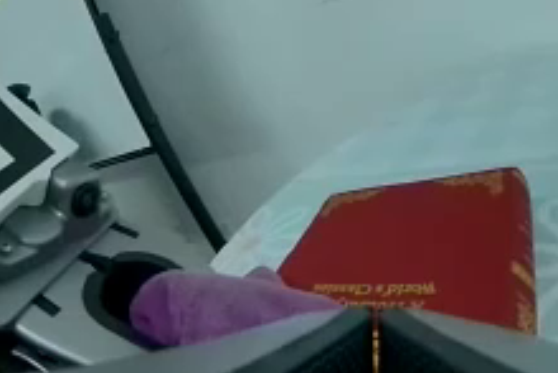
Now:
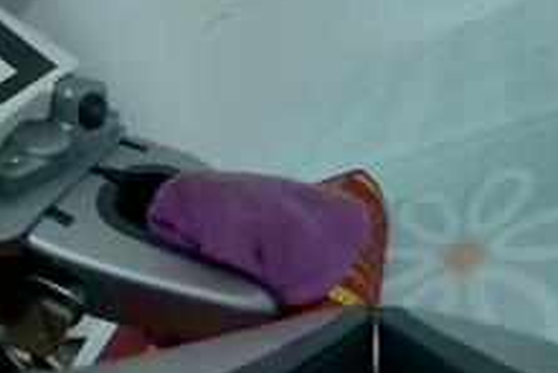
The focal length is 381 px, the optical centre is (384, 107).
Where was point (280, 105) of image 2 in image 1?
[380, 89]
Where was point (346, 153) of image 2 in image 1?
[468, 149]
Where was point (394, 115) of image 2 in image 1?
[515, 119]
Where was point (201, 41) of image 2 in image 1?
[314, 17]
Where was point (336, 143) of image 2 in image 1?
[455, 136]
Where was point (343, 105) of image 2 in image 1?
[455, 100]
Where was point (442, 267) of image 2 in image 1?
out of view
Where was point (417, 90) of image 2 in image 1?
[536, 98]
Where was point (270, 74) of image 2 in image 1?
[376, 58]
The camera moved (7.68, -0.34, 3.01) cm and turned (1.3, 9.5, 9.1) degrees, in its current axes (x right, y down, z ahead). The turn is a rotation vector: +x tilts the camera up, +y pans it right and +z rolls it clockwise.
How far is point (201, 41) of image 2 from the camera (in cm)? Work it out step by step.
Match in image 1: (314, 17)
Lens distortion: too large to triangulate
Estimated depth ≈ 81.8 cm
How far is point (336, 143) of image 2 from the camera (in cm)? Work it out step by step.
Match in image 1: (455, 136)
Lens distortion: small
With the camera's turn undone = (455, 136) rotated by (-1.3, -9.5, -9.1) degrees = (396, 138)
Disparity in x = 396 − 336 = 60 px
Pixels from centre = 396 − 384 = 12 px
Depth = (focal length × move right − pixels from centre × move ahead) ÷ disparity = (381 × 7.68 − 12 × 3.01) ÷ 60 = (2926.08 − 36.12) ÷ 60 = 2889.96 ÷ 60 = 48.2 cm
